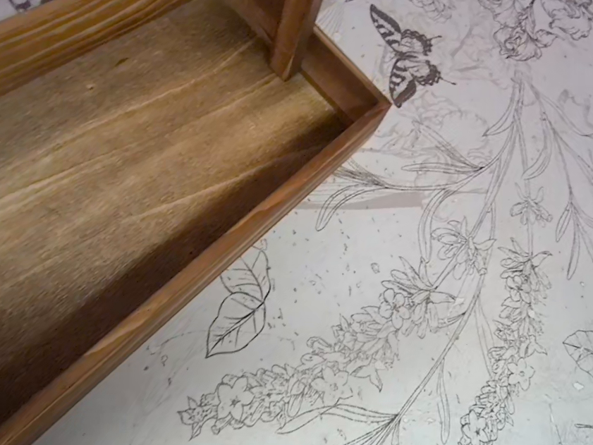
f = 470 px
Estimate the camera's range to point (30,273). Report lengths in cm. ~25 cm
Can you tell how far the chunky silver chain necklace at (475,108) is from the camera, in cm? I can't find the chunky silver chain necklace in this picture.
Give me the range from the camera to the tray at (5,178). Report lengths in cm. ~27 cm
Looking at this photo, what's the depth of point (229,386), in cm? ~25 cm
